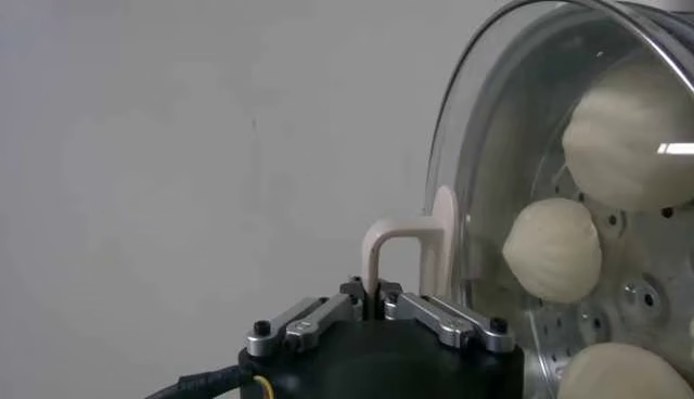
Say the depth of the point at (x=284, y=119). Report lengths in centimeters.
52.0

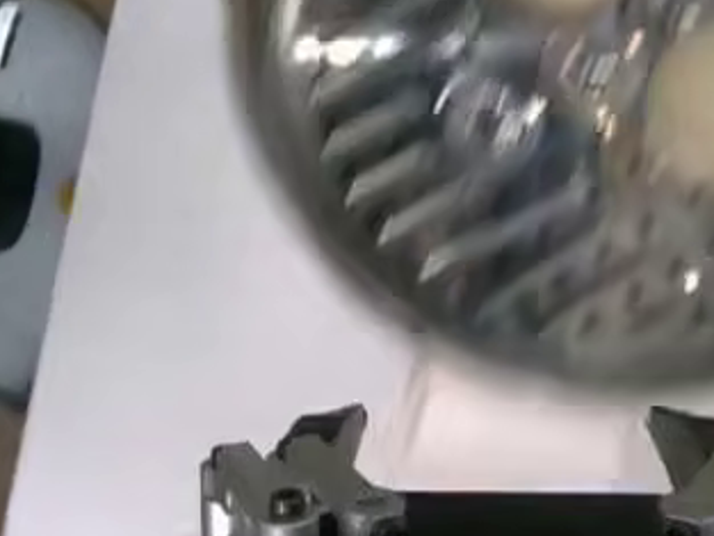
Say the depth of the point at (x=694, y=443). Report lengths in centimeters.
18.5

